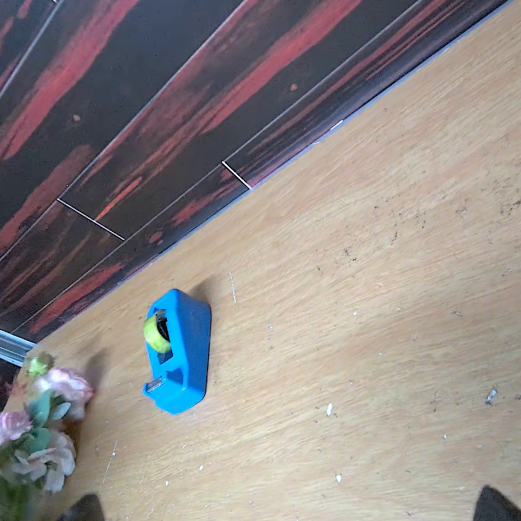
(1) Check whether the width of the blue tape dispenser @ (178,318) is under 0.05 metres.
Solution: no
